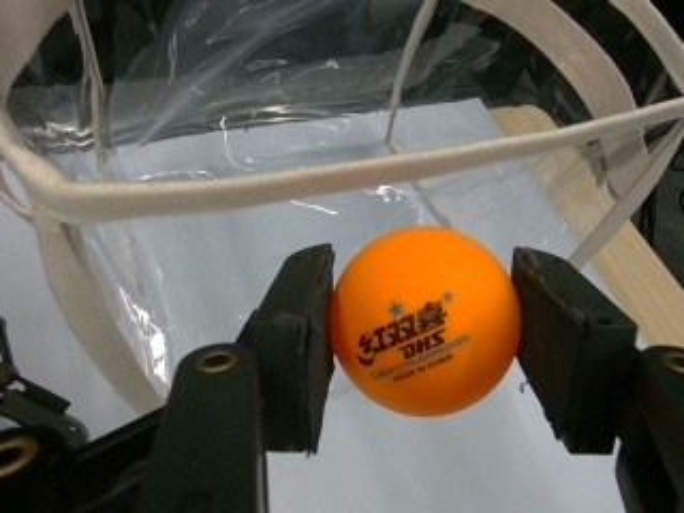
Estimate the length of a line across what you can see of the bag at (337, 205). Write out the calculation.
Physical size ≈ 25.5 cm
Edges: (9, 205), (638, 205)
Size in the image = 638 - 9 = 629 px
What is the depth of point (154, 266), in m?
0.321
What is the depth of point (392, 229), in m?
0.379
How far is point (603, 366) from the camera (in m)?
0.069
